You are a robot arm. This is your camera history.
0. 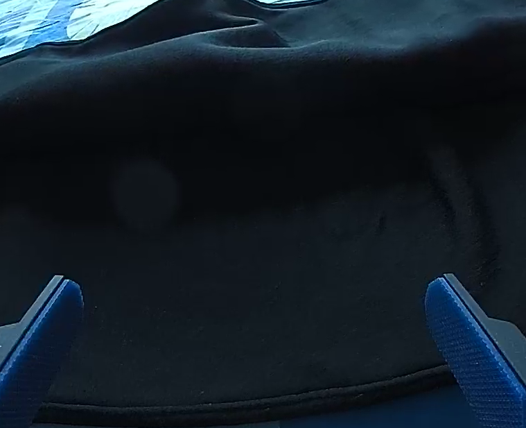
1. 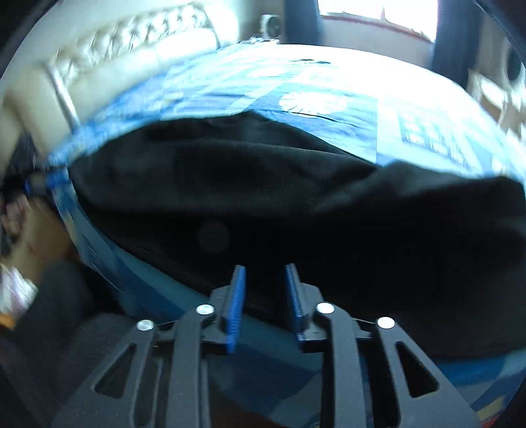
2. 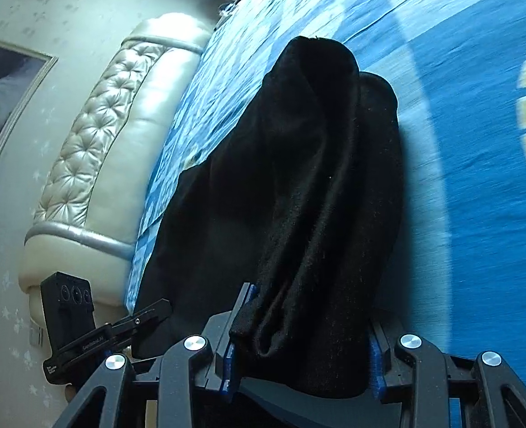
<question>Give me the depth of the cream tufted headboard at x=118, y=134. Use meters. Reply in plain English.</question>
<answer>Its depth is about 1.197m.</answer>
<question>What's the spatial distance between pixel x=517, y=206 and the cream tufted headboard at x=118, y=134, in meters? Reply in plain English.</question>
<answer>It comes to 1.442m.</answer>
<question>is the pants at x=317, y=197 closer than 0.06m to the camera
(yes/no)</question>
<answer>No.</answer>
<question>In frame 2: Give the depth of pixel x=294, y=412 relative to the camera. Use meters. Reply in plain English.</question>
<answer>Close to 0.145m.</answer>
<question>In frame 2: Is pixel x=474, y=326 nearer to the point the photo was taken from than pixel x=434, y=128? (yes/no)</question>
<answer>Yes.</answer>
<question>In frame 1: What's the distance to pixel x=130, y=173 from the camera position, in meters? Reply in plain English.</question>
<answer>It's 0.201m away.</answer>
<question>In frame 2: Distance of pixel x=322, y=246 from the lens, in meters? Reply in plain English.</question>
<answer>Pixel x=322, y=246 sits about 0.098m away.</answer>
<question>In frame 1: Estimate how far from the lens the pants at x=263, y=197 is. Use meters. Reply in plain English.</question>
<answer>It's 0.150m away.</answer>
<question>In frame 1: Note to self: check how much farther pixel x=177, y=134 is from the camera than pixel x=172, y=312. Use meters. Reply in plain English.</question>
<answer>Close to 0.099m.</answer>
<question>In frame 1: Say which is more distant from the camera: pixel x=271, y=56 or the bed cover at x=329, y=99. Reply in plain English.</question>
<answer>Pixel x=271, y=56 is the more distant one.</answer>
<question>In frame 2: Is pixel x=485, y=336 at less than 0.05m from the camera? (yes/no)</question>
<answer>No.</answer>
